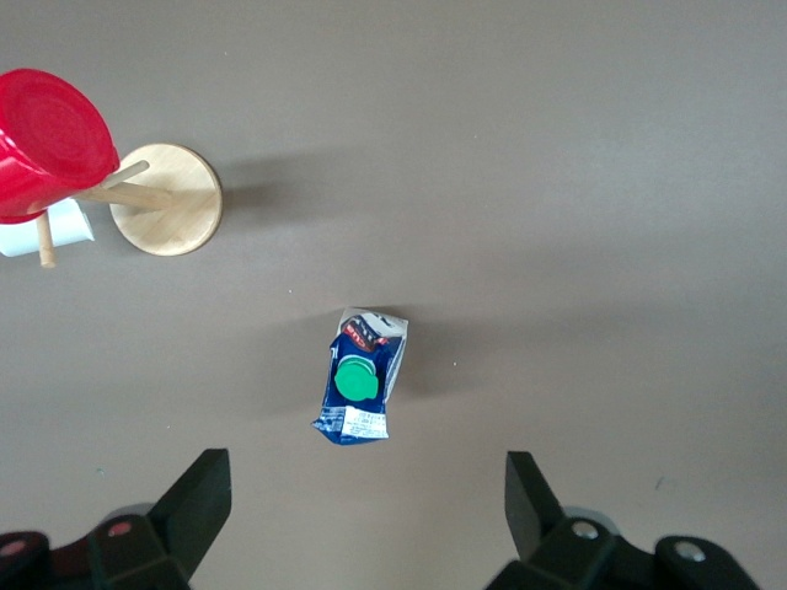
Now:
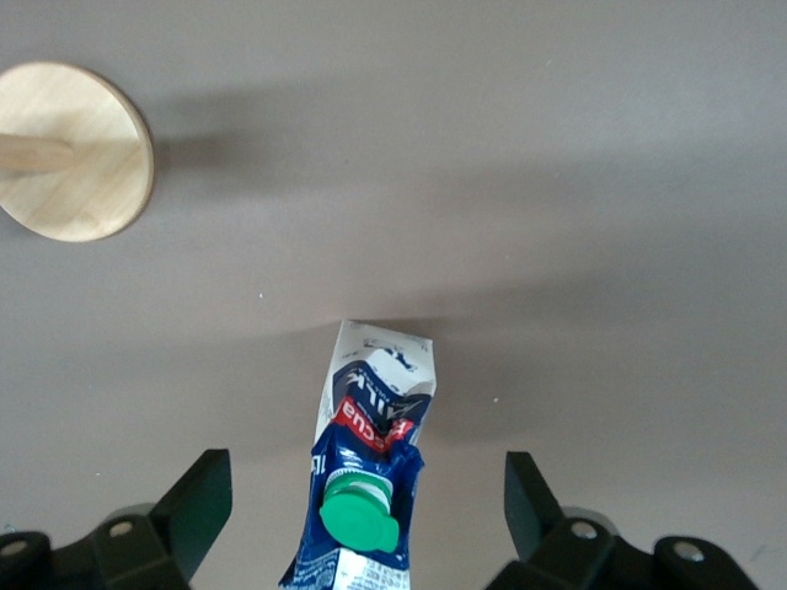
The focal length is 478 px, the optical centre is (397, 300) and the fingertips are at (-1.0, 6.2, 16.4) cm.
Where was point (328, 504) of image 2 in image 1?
[339, 372]
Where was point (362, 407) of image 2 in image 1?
[358, 332]
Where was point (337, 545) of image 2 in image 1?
[344, 400]
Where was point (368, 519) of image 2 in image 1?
[361, 379]
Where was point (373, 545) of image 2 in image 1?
[364, 395]
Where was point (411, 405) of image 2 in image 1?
[389, 341]
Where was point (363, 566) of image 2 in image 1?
[358, 414]
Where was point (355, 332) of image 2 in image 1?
[355, 310]
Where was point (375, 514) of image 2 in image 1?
[365, 375]
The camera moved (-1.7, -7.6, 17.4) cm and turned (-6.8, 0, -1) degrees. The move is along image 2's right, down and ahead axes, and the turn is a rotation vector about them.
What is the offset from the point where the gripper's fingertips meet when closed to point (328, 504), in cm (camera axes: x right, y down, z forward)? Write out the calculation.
Same point in image 1: (339, 372)
Lens distortion: small
Without the rotation = (339, 372) rotated by (6.8, 0, 1) degrees = (339, 314)
Disparity in y = 314 − 504 = -190 px
Pixels from centre = 314 − 300 = 14 px
Depth = (focal length × move down − pixels from centre × move ahead) ÷ disparity = (478 × (-7.6) − 14 × 17.4) ÷ (-190) = (-3632.8 − 243.6) ÷ (-190) = -3876.4 ÷ (-190) = 20.4 cm
Right of the camera = (x − centre x) × depth ÷ focal length = (328 − 397) × 20.4 ÷ 478 = -2.9 cm
Down from the camera = (y − centre y) × depth ÷ focal length = (504 − 300) × 20.4 ÷ 478 = 8.7 cm
Offset = (right, down, depth) − fingertips = (-2.9, 8.7, 20.4) − (-1.0, 6.2, 16.4) = (-1.9, 2.5, 4.0) cm
Would the fingertips close on that exact spot? no
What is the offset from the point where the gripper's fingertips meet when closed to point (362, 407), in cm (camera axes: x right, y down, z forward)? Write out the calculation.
Same point in image 1: (358, 332)
Lens distortion: small
Without the rotation = (358, 332) rotated by (6.8, 0, 1) degrees = (358, 275)
Disparity in y = 275 − 407 = -132 px
Pixels from centre = 275 − 300 = -25 px
Depth = (focal length × move down − pixels from centre × move ahead) ÷ disparity = (478 × (-7.6) − (-25) × 17.4) ÷ (-132) = (-3632.8 − (-435)) ÷ (-132) = -3197.8 ÷ (-132) = 24.2 cm
Right of the camera = (x − centre x) × depth ÷ focal length = (362 − 397) × 24.2 ÷ 478 = -1.8 cm
Down from the camera = (y − centre y) × depth ÷ focal length = (407 − 300) × 24.2 ÷ 478 = 5.4 cm
Offset = (right, down, depth) − fingertips = (-1.8, 5.4, 24.2) − (-1.0, 6.2, 16.4) = (-0.8, -0.8, 7.8) cm
Would the fingertips close on that exact spot? no
